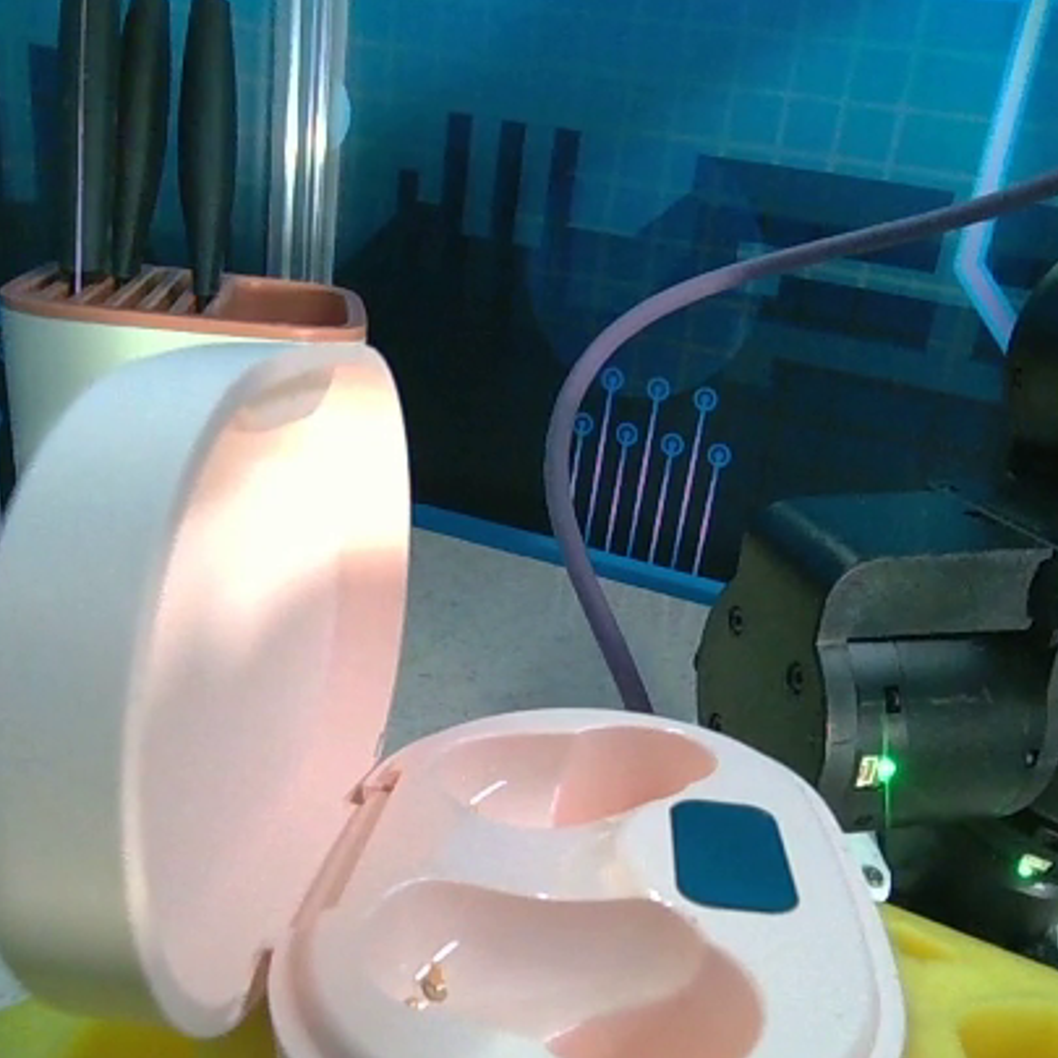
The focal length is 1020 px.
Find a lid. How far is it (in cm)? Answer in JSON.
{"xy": [160, 562], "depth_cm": 5.6}
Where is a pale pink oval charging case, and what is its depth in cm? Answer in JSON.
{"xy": [565, 954], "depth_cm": 7.1}
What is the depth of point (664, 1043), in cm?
6.8
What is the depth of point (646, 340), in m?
0.76
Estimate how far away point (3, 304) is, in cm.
35.3
